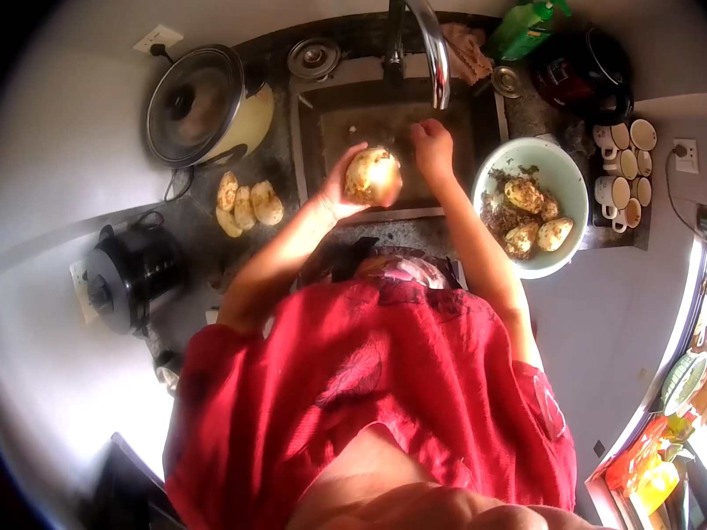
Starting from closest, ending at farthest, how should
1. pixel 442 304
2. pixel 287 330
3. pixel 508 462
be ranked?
pixel 508 462
pixel 287 330
pixel 442 304

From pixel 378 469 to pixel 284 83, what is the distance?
0.701 m

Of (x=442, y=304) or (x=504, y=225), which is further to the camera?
(x=504, y=225)

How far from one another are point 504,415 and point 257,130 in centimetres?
61.1

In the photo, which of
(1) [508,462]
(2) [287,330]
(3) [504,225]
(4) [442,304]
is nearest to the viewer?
(1) [508,462]

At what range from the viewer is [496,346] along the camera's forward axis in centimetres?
25.0

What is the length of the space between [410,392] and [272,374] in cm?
11.6

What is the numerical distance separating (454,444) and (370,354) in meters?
0.106

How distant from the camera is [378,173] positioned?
35.8 cm

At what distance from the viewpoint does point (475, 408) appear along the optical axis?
19.0cm

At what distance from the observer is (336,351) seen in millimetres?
238

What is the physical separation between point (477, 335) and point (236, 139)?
0.502m

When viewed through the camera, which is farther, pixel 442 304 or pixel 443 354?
pixel 442 304

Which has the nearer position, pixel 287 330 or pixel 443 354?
pixel 443 354

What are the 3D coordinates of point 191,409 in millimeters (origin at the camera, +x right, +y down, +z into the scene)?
(-133, 112, 165)

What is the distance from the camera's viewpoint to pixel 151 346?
2.347 ft

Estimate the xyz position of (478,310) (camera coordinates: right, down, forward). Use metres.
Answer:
(0.140, 0.052, 0.280)

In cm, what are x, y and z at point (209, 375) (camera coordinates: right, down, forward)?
(-13.2, 9.7, 20.5)

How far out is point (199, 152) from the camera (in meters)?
0.391

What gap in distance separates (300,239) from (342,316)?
0.183 metres

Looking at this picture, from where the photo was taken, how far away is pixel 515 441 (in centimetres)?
16.4

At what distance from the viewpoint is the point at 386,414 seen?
6.93 inches

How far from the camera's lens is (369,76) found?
48.7 cm
